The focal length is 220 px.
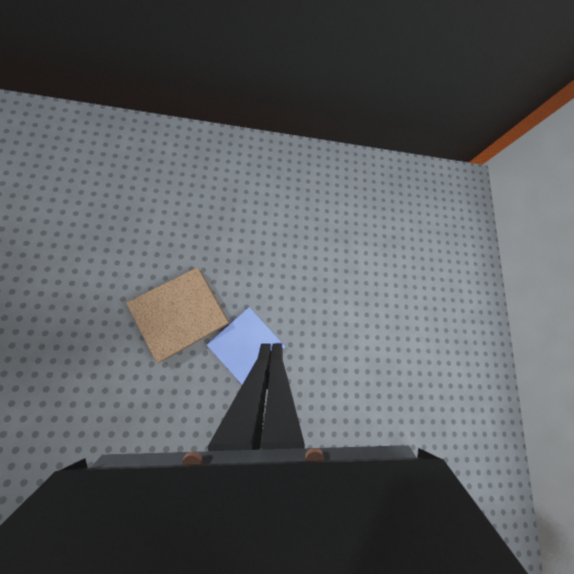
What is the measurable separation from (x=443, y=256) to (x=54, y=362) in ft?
2.409

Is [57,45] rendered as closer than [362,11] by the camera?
No

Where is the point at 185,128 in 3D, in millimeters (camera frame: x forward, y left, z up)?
(452, 208, 323)

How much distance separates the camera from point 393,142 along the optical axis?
1.848ft

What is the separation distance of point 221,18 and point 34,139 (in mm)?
398

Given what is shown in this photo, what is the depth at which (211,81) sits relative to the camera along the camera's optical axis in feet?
1.457

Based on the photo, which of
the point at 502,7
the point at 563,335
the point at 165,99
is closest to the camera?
the point at 502,7

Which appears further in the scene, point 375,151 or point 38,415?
point 375,151

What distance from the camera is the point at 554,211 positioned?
0.407 metres

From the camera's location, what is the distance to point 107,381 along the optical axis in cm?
35.4

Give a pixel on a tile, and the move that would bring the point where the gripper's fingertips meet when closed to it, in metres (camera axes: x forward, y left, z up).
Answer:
[242,343], offset (0.234, 0.067, -0.055)

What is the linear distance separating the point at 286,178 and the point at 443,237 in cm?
36.2

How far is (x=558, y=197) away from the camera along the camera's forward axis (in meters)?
0.403

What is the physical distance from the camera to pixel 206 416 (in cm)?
36.3

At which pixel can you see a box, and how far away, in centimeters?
(177,314), 36.1 centimeters

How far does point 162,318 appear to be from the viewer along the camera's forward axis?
356mm

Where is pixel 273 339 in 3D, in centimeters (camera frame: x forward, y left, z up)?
(38.9, 2.4, -9.3)

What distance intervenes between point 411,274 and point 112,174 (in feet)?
2.014

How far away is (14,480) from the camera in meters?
0.317
